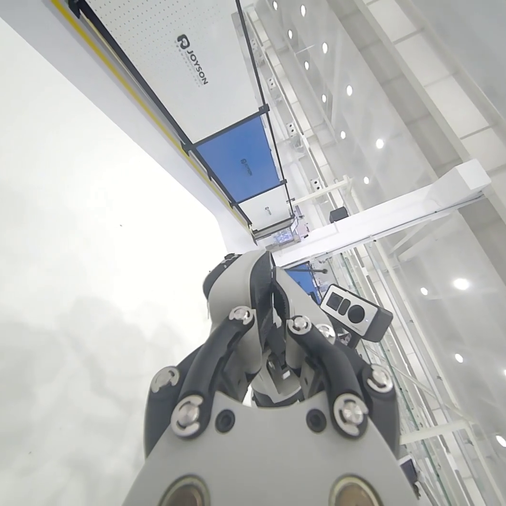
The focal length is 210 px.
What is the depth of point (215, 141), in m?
1.94
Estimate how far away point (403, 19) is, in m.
3.03
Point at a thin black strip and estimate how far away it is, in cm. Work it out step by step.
Location: (262, 109)
Edges: (188, 149), (268, 107)
Apparent size = sqrt((268 - 188)^2 + (149 - 107)^2) = 90 px
Actual size ≈ 79.9 cm
Depth = focal length * actual size / apparent size = 210 * 79.9 / 90 = 186.4 cm
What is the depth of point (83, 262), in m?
0.23
